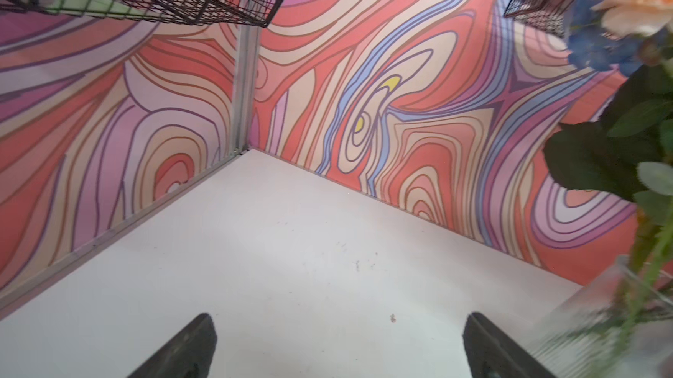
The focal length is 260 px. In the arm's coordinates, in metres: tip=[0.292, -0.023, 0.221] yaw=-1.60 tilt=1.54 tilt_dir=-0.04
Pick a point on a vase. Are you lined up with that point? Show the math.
Vase: pixel (598, 358)
Going straight down, the gripper lands: below the picture
Offset right in the picture ≈ 0.292 m
Offset up in the picture ≈ 0.081 m
Picture right, in the arm's axes = (cos(yaw), sin(yaw)) = (cos(-1.60), sin(-1.60)) = (-0.029, -1.000)
Picture up, in the arm's axes = (-sin(yaw), cos(yaw)) = (1.000, -0.029)
Move = offset right · picture right + offset up · picture up = 0.292 · (-0.029, -1.000) + 0.081 · (1.000, -0.029) = (0.073, -0.294) m
Goal = tip + move = (0.292, -0.023) + (0.073, -0.294) = (0.365, -0.317) m
Length of the move = √(0.073² + (-0.294)²) = 0.303 m
Lined up (within 0.02 m)? 0.303 ≥ 0.02, so no
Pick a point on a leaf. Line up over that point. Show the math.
Leaf: pixel (642, 111)
Going straight down, the gripper lands: below the picture
Offset right in the picture ≈ 0.250 m
Offset up in the picture ≈ 0.170 m
Picture right, in the arm's axes = (cos(yaw), sin(yaw)) = (cos(-1.60), sin(-1.60)) = (-0.029, -1.000)
Picture up, in the arm's axes = (-sin(yaw), cos(yaw)) = (1.000, -0.029)
Move = offset right · picture right + offset up · picture up = 0.250 · (-0.029, -1.000) + 0.170 · (1.000, -0.029) = (0.163, -0.255) m
Goal = tip + move = (0.292, -0.023) + (0.163, -0.255) = (0.455, -0.278) m
Length of the move = √(0.163² + (-0.255)²) = 0.303 m
Lined up to begin with (within 0.02 m)? 0.303 ≥ 0.02, so no
